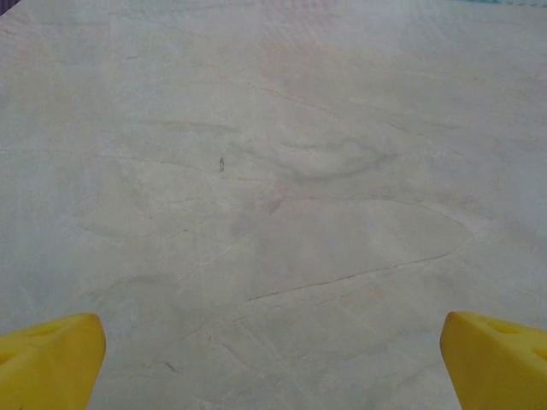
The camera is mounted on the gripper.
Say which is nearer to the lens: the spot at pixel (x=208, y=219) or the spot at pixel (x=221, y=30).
the spot at pixel (x=208, y=219)

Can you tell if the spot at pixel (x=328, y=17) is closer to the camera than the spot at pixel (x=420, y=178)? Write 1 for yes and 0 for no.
0

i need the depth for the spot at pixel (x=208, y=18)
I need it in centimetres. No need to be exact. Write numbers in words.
thirty centimetres

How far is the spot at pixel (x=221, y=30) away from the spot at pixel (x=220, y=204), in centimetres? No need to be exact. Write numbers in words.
nineteen centimetres

